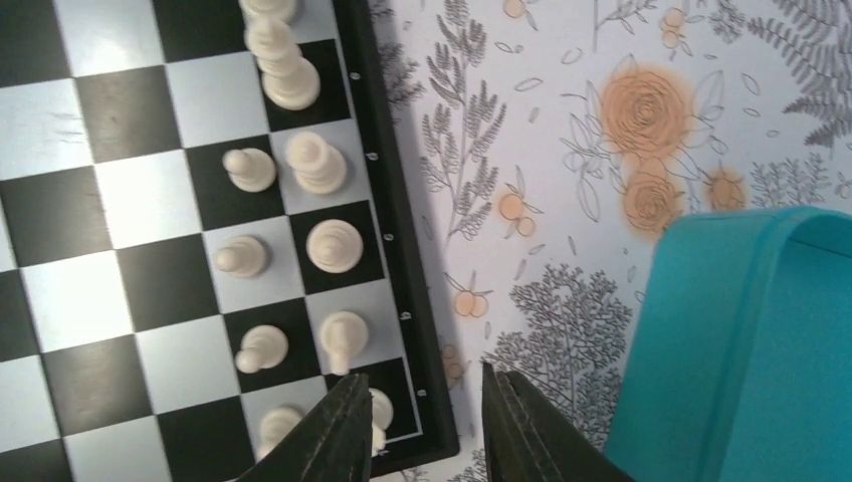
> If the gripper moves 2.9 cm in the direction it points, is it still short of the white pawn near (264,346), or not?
yes
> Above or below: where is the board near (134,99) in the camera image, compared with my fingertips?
above
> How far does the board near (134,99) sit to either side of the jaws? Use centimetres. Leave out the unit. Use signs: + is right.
-11.2
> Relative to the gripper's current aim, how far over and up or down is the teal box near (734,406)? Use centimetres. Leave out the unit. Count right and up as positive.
(+9.9, -3.8)
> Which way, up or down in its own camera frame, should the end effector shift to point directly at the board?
up
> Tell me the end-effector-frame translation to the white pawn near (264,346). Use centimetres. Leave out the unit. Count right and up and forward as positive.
(-6.4, -3.1, +5.4)
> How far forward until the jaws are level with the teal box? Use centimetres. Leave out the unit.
3.6
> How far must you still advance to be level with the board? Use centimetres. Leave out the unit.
9.0
